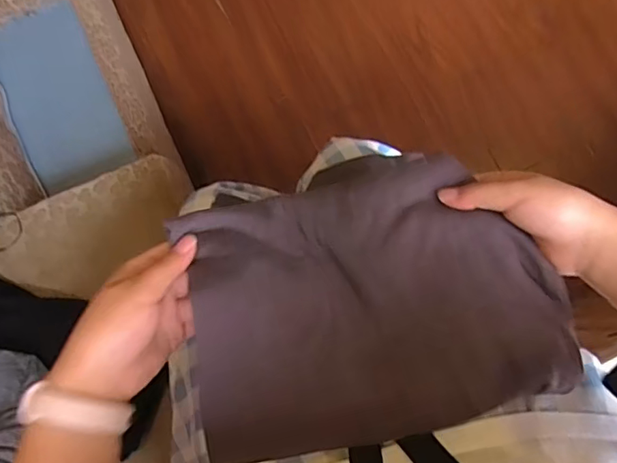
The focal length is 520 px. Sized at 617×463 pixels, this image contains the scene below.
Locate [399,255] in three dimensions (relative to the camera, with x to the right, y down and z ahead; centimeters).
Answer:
(6.6, 1.7, 37.5)

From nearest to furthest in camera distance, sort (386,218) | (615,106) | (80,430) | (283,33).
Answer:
(80,430) → (386,218) → (615,106) → (283,33)

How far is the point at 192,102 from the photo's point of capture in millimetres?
1043

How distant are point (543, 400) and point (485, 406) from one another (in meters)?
0.067

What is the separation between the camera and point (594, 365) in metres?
0.391

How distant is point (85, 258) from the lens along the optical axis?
0.602 meters

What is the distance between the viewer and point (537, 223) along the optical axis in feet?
1.131

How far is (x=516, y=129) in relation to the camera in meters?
0.998

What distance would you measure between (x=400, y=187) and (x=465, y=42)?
75.6 cm

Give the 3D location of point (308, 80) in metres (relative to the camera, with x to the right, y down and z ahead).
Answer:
(0.000, -0.306, 1.051)

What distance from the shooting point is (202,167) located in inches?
39.85

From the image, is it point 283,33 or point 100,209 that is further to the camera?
point 283,33

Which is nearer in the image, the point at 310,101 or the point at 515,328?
the point at 515,328

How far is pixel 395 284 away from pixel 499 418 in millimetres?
122

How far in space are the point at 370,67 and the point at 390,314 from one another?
0.777 m

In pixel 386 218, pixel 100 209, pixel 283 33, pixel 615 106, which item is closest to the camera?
pixel 386 218

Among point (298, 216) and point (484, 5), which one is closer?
point (298, 216)

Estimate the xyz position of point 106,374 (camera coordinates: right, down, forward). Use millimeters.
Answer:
(-122, 86, 311)

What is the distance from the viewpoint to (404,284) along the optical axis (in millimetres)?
369

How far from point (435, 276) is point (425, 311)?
0.088 feet

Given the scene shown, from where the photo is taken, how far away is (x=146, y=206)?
619 millimetres

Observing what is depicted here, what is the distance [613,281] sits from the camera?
32.7cm

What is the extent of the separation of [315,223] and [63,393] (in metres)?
0.199
